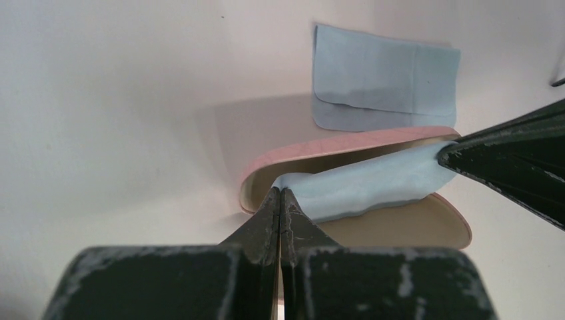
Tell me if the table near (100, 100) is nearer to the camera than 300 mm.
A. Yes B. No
A.
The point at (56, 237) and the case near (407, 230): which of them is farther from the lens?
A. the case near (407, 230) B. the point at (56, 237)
A.
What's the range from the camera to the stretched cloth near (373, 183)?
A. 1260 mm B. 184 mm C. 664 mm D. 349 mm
B.
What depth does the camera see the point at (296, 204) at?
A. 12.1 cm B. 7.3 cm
A.
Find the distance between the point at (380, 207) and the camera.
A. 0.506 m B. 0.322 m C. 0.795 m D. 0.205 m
D.
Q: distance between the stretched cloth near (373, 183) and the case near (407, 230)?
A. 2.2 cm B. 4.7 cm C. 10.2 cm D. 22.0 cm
B.
